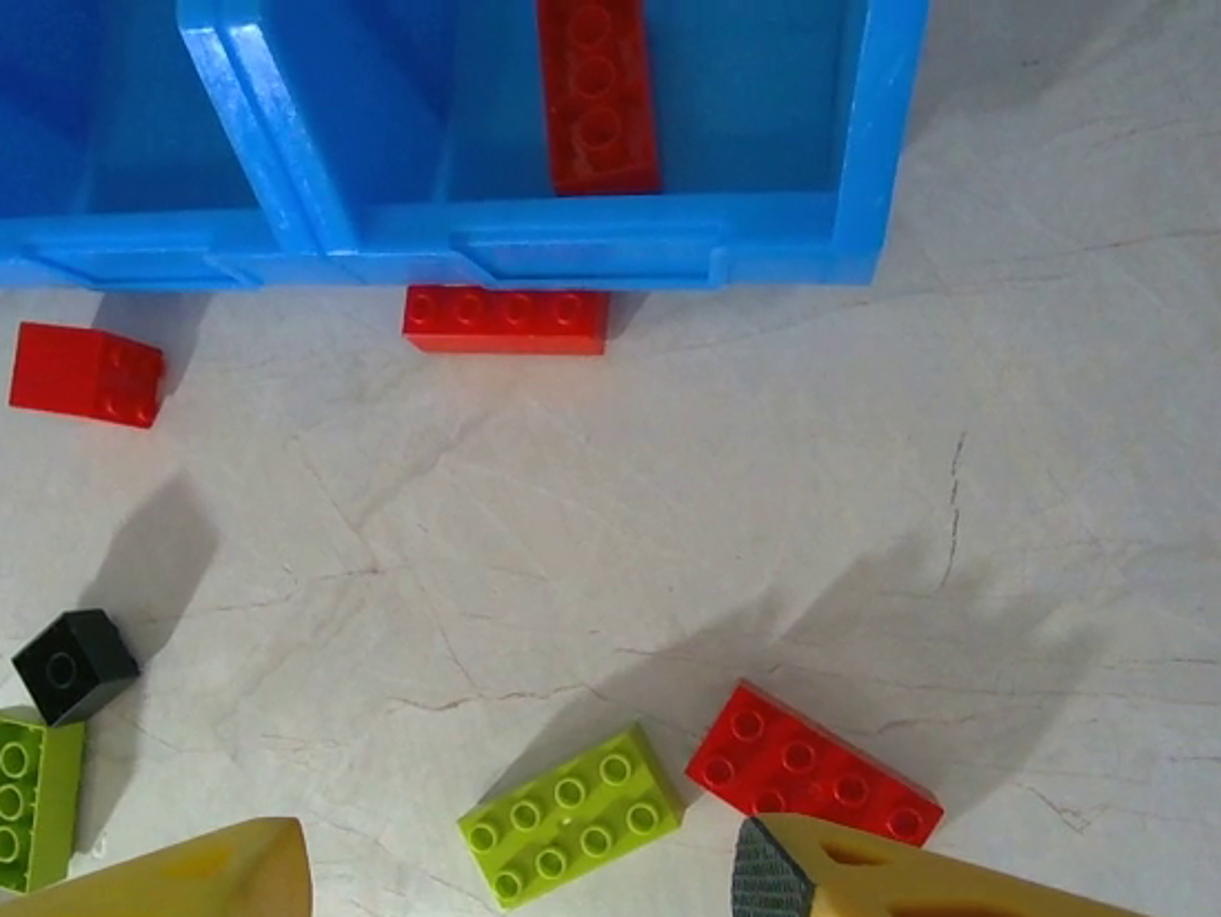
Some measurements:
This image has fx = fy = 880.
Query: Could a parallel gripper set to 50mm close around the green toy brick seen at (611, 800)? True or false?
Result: true
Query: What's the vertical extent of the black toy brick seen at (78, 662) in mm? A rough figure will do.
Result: 24mm
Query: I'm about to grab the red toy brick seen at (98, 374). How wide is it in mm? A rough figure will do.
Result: 31mm
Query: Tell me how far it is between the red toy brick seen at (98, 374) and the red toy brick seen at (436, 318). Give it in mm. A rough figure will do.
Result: 125mm
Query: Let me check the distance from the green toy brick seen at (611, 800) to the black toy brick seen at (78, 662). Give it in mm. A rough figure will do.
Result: 197mm
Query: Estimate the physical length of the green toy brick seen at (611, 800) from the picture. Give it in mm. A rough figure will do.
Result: 64mm
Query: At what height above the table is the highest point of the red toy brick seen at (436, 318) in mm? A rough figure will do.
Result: 24mm
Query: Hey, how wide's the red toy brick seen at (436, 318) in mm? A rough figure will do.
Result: 19mm
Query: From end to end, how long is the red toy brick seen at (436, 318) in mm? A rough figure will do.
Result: 64mm
